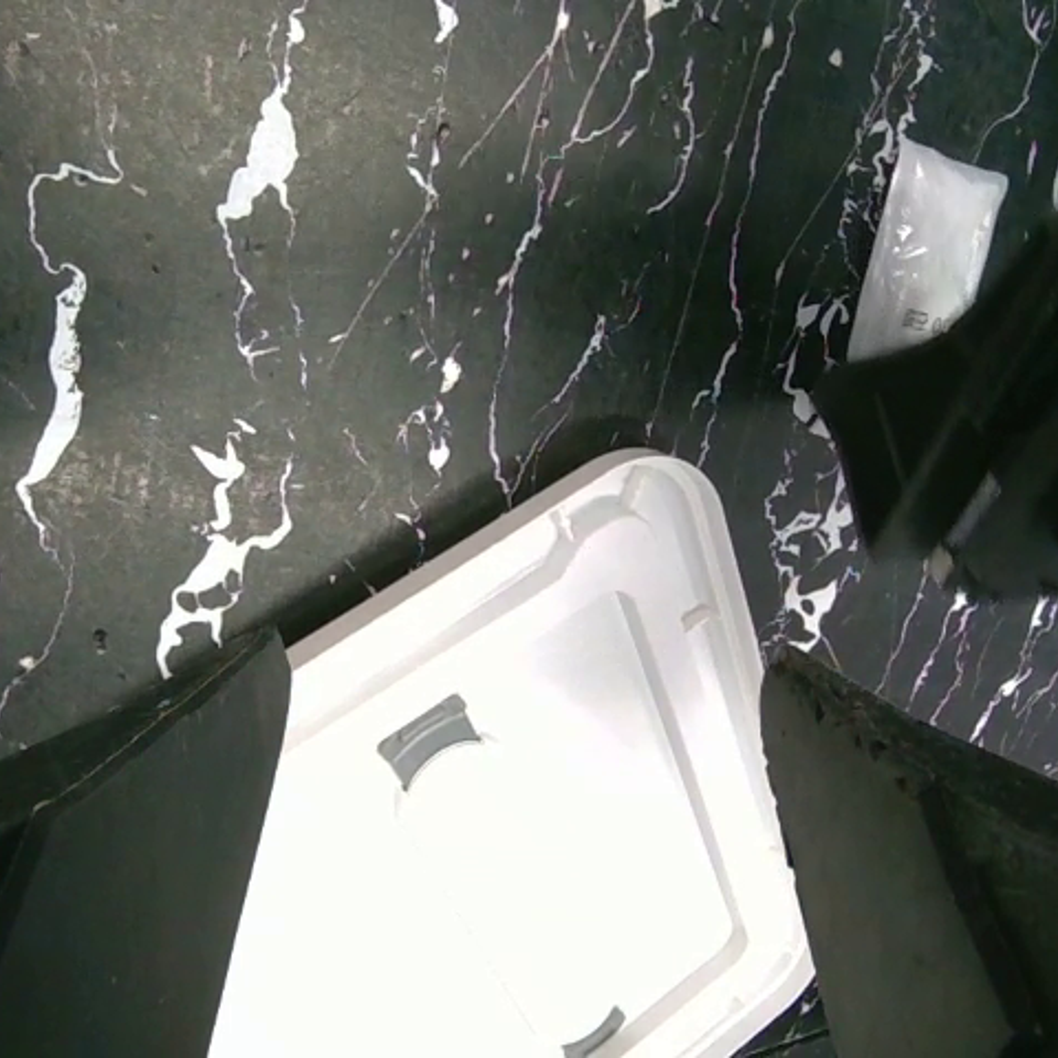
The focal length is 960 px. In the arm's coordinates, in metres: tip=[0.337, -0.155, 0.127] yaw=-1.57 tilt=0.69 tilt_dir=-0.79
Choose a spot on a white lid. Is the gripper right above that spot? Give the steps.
White lid: pixel (519, 902)
Where the gripper would land: (297, 455)
Gap right in the picture ≈ 0.061 m
Gap up in the picture ≈ -0.173 m
Picture right, in the arm's axes = (cos(yaw), sin(yaw)) = (cos(-1.57), sin(-1.57)) = (0.001, -1.000)
Picture up, in the arm's axes = (-sin(yaw), cos(yaw)) = (1.000, 0.001)
Move = gap right · picture right + gap up · picture up = 0.061 · (0.001, -1.000) + (-0.173) · (1.000, 0.001) = (-0.173, -0.061) m
Goal = tip + move = (0.337, -0.155) + (-0.173, -0.061) = (0.164, -0.216) m
Length of the move = √((-0.173)² + (-0.061)²) = 0.183 m
Lined up (within 0.02 m)? 0.183 ≥ 0.02, so no
